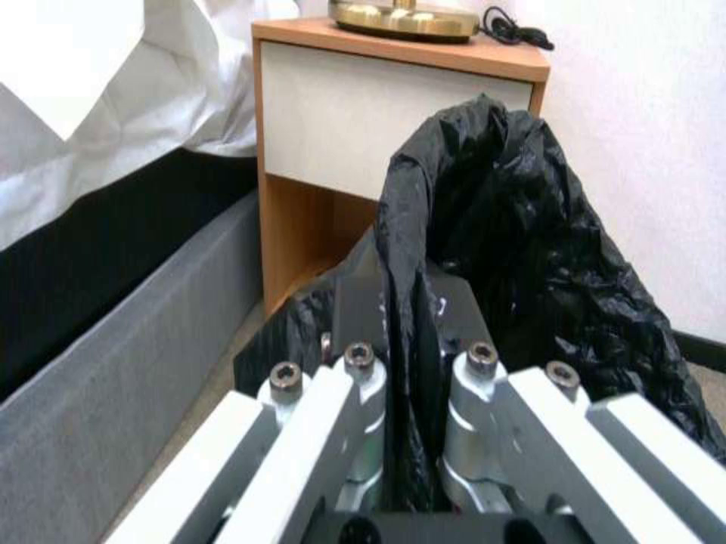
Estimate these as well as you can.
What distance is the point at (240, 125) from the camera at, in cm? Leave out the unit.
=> 58.5
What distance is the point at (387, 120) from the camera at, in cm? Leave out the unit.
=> 42.3
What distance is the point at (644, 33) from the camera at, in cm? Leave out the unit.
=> 58.0
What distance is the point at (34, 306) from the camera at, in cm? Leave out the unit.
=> 35.9
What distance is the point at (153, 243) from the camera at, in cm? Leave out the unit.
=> 51.1
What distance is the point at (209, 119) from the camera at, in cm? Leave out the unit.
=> 46.6
